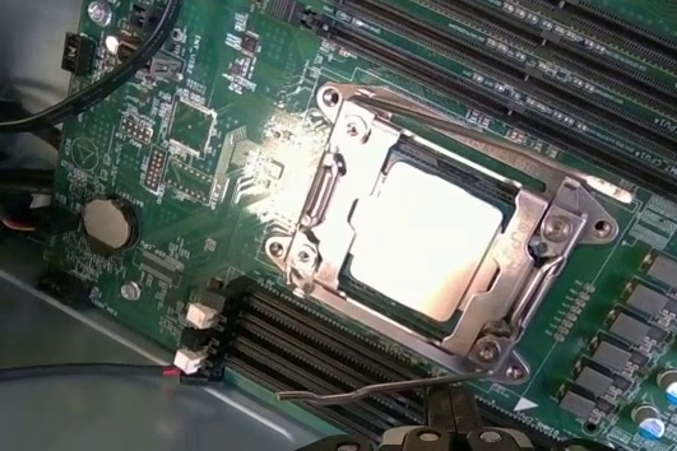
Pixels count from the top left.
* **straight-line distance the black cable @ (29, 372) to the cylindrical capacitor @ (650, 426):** 8.1 inches
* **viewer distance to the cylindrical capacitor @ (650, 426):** 6.3 inches
